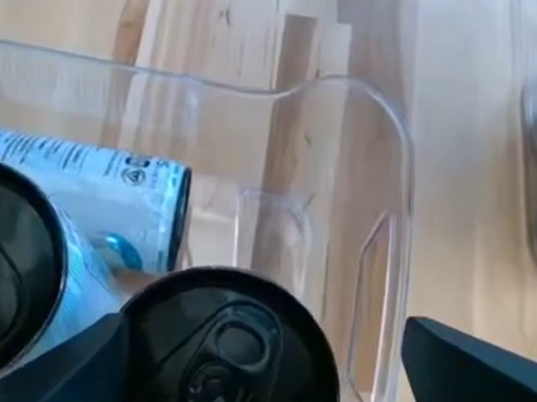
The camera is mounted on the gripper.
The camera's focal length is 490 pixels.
Input: Point to an upright can.
Output: (x=220, y=369)
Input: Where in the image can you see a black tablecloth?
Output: I don't see the black tablecloth anywhere in the frame.
